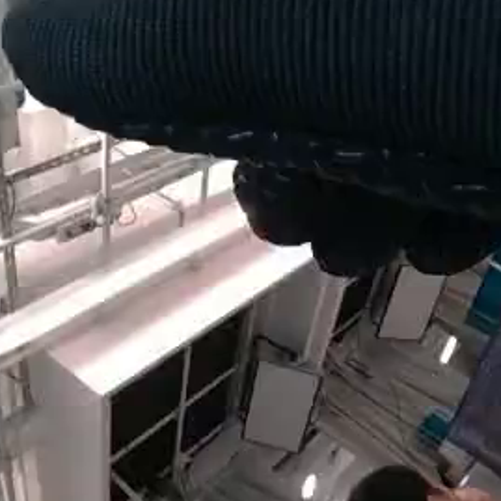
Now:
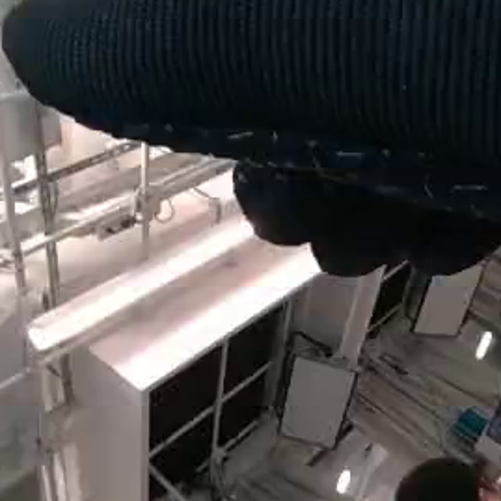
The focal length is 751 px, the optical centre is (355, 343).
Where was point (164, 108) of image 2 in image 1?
on the gripper
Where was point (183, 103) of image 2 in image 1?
on the gripper
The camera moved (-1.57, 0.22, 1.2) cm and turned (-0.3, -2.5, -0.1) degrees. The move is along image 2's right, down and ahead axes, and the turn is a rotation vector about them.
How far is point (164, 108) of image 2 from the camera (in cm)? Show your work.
Match in image 1: it moves with the camera, so can't triangulate
Depth by eye ≈ 7.7 cm
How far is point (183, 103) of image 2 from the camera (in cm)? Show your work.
Match in image 1: it moves with the camera, so can't triangulate
Depth by eye ≈ 7.6 cm
